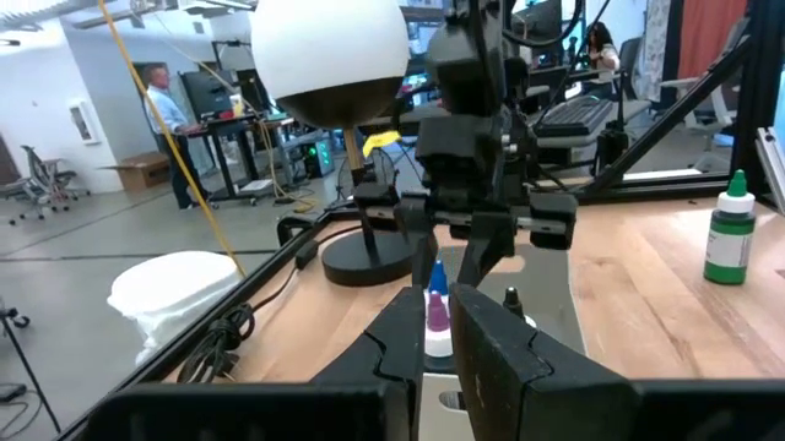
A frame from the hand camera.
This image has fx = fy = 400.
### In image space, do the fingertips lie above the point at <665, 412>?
Yes.

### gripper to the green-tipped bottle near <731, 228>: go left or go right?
Right.

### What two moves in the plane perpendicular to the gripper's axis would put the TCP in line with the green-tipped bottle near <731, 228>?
Right 329 millimetres, down 84 millimetres.

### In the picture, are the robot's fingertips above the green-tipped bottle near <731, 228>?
No.

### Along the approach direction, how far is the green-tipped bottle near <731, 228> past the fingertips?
Approximately 278 millimetres.

